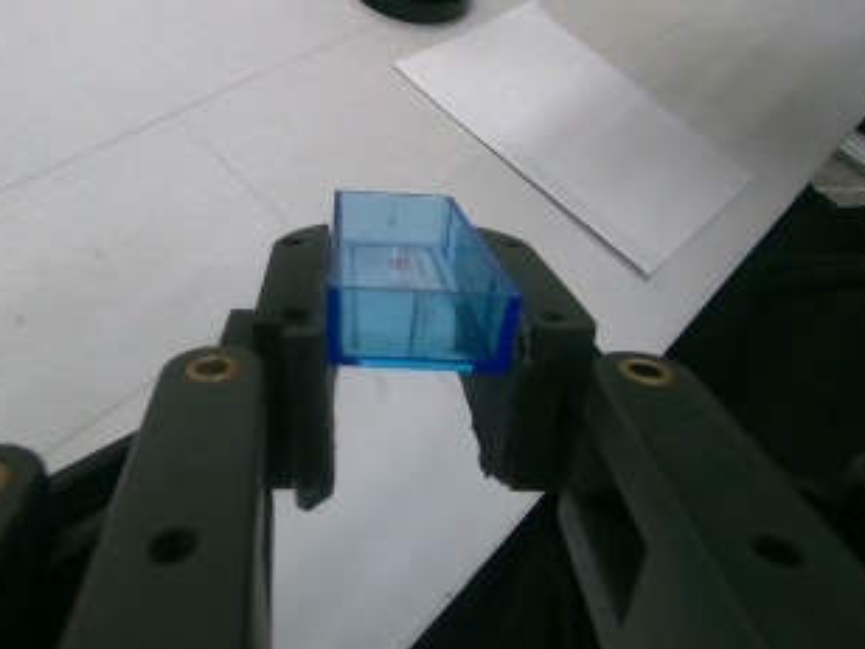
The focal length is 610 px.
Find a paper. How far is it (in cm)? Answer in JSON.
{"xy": [529, 91], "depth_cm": 29.3}
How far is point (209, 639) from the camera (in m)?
0.046
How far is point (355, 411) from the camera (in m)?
0.196
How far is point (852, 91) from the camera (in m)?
0.348
